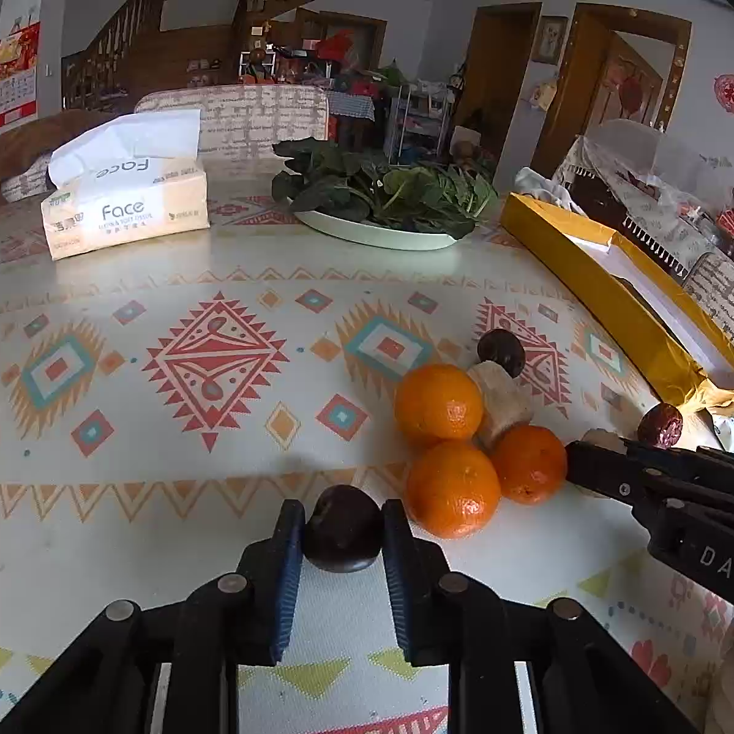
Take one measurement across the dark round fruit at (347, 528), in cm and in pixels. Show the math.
True size: about 2.8 cm
Edge pixels: (325, 571), (365, 493)
Size in the image = sqrt((365 - 325)^2 + (571 - 493)^2) = 88 px
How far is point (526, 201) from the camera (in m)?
0.366
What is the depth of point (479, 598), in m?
0.071
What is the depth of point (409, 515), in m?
0.135
